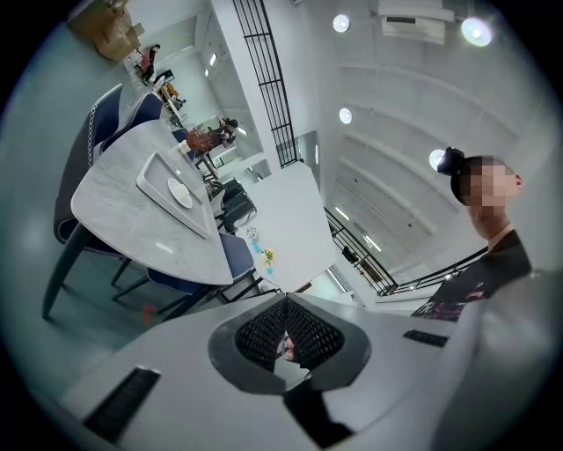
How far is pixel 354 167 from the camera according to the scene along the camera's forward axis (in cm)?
474.9

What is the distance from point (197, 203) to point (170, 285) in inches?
17.31

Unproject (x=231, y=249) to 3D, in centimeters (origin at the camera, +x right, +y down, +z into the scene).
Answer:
(-35.4, 15.3, 86.9)

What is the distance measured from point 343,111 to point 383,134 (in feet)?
4.75

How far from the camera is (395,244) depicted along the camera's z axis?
4.43 meters

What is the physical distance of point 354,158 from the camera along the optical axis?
15.037ft

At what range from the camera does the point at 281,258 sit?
3281mm

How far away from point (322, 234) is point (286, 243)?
99.7 centimetres

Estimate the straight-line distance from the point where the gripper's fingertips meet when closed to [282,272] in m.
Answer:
3.20

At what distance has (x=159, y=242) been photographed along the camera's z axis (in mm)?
270

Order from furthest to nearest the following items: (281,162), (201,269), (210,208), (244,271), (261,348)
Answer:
1. (281,162)
2. (210,208)
3. (244,271)
4. (201,269)
5. (261,348)

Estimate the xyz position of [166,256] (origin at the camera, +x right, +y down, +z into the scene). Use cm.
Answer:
(-29.8, 7.5, 27.2)

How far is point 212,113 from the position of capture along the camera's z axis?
4.26m

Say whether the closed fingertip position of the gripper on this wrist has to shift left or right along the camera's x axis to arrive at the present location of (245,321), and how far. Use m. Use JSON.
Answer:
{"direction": "left", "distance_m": 0.029}

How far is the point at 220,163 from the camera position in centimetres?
515.1

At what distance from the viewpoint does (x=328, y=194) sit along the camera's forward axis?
22.006ft

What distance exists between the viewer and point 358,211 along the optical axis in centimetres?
568.9

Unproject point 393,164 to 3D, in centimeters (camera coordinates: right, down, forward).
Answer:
(351.3, -201.8, 332.2)

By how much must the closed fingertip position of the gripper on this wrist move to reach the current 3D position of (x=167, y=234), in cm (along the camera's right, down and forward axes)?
(-34.5, -3.2, 20.6)

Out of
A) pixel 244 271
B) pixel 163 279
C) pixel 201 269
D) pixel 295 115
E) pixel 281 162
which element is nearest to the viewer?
pixel 201 269

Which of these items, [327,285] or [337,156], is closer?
[327,285]

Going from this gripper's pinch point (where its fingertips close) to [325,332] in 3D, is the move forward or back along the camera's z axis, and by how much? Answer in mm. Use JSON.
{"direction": "back", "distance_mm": 48}

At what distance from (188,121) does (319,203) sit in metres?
6.35

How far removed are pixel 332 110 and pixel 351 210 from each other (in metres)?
4.34

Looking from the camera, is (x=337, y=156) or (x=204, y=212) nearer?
(x=204, y=212)

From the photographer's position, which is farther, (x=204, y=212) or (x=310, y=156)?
(x=310, y=156)

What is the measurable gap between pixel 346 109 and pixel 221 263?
5.08 meters
